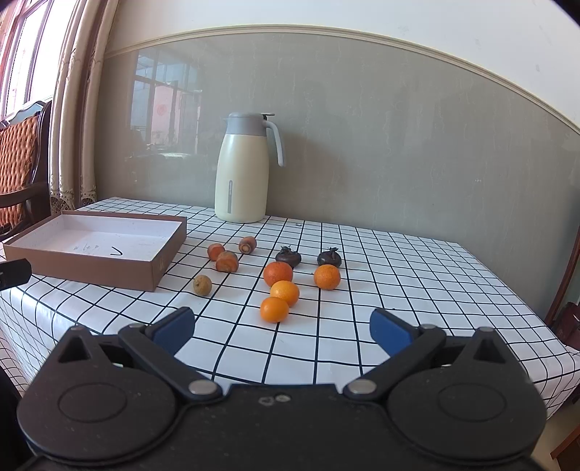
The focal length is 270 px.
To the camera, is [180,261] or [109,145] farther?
[109,145]

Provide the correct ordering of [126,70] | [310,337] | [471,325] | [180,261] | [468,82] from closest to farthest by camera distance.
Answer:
[310,337], [471,325], [180,261], [468,82], [126,70]

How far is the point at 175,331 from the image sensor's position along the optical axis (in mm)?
104

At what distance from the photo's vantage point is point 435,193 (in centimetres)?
68.4

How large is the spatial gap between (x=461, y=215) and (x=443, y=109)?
31.9 centimetres

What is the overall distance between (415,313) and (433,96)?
0.620m

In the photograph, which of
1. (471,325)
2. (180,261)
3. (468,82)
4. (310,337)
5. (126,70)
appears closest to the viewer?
(310,337)

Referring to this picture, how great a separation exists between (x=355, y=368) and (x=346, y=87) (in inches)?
26.78

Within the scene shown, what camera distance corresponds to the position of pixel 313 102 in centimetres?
65.6

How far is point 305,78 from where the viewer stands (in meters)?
0.636

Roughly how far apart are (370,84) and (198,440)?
78.9 cm

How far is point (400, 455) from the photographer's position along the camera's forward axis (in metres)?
0.035

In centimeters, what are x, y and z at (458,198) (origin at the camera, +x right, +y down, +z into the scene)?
(52.0, -14.1, 67.5)

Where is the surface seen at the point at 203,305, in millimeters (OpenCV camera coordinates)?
(-102, 75, 329)

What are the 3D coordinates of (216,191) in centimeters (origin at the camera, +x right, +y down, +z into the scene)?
(-16.6, -13.6, 65.2)

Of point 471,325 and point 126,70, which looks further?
point 126,70

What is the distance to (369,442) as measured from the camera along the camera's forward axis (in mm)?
39

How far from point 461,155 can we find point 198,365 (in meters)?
0.816

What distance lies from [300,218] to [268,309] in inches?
19.11

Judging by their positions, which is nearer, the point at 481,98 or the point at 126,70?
the point at 481,98

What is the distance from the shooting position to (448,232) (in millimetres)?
710

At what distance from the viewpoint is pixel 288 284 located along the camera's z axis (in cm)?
34.3

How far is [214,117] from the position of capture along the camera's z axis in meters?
0.704
